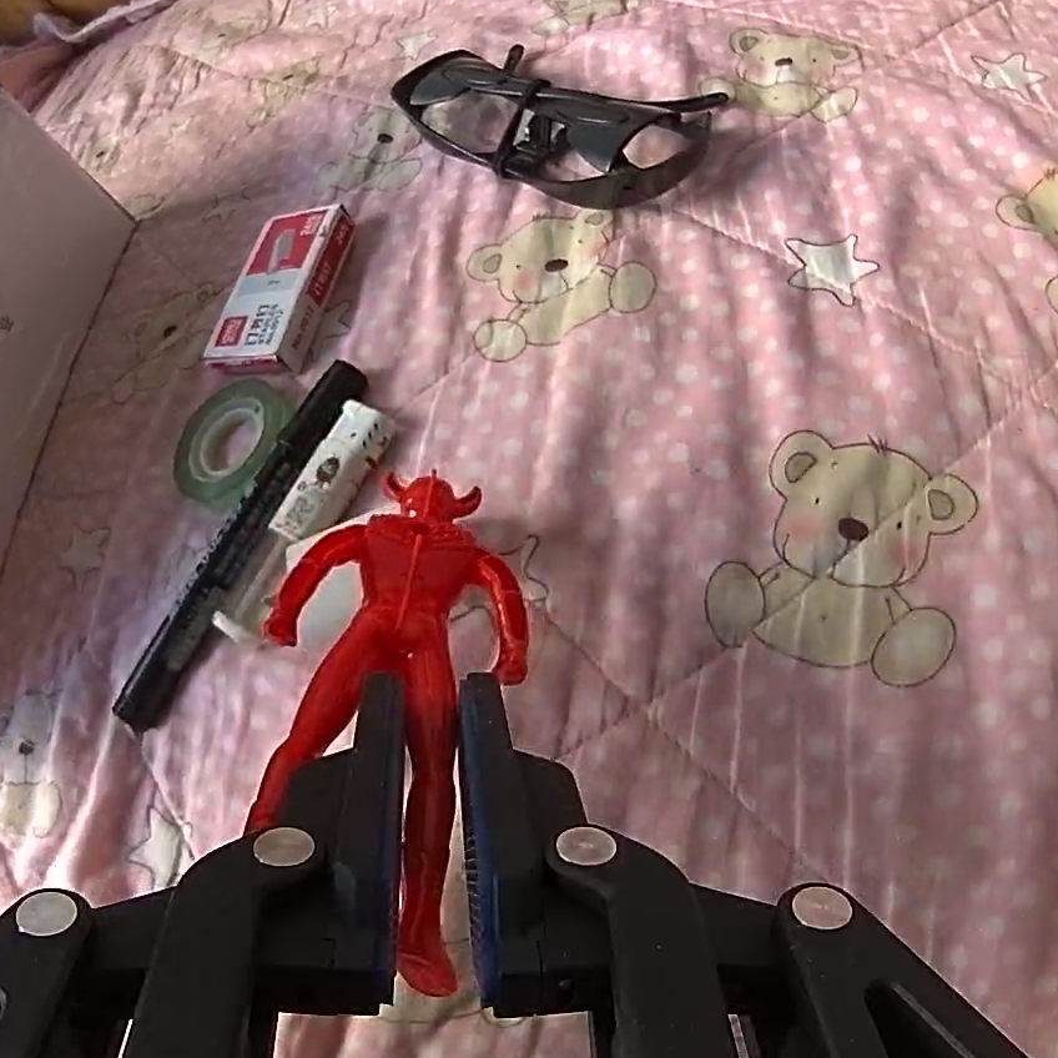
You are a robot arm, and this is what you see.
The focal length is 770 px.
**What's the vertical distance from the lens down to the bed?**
17.1 cm.

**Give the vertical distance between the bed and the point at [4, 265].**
5.9 cm.

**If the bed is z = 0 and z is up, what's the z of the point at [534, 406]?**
0.0 cm.

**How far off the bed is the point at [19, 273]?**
5.0 cm.

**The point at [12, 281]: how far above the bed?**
5.2 cm.

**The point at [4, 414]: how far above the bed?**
2.6 cm.

